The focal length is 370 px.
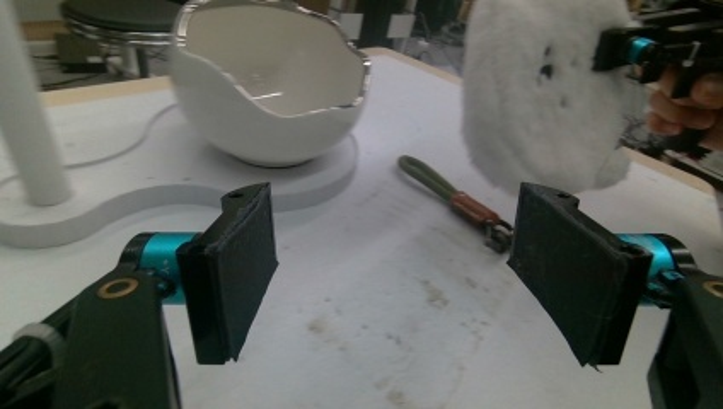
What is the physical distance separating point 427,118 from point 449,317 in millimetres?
294

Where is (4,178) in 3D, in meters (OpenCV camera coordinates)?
(-0.224, -0.017, 0.231)

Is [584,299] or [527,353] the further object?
[527,353]

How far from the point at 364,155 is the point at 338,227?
0.108 m

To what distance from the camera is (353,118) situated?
25.9 centimetres

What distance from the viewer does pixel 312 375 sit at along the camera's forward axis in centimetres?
17.3

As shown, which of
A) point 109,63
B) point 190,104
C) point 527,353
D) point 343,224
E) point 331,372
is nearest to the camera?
point 331,372

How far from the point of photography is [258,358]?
6.84 inches

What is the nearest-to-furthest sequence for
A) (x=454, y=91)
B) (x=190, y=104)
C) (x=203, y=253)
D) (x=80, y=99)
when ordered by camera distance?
(x=203, y=253), (x=190, y=104), (x=80, y=99), (x=454, y=91)

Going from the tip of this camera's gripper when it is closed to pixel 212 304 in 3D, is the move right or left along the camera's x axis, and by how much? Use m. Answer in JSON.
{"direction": "left", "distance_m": 0.039}

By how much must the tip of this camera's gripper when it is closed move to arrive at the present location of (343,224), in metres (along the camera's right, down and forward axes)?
(-0.023, 0.006, 0.151)

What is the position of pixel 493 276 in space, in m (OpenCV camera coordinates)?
(0.090, 0.049, 0.252)

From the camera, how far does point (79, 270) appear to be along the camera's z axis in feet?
0.630

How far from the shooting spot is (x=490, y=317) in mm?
223

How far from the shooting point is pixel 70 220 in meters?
0.201

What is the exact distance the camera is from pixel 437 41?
3.533 meters

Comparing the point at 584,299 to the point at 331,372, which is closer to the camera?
the point at 584,299

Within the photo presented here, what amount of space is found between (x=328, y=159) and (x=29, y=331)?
0.815ft

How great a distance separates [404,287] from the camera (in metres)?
0.228

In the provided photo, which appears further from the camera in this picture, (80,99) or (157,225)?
(80,99)

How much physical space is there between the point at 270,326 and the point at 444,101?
1.369ft

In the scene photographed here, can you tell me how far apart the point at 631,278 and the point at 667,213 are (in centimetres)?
41.6

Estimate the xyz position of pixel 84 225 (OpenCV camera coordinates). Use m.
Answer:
(-0.156, 0.012, 0.207)

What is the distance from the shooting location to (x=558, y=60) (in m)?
0.227

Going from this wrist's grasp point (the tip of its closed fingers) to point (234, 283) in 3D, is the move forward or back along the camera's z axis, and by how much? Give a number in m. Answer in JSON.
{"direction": "back", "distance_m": 0.034}

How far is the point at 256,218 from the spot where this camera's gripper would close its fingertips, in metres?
0.042

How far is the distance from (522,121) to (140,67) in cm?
118.7
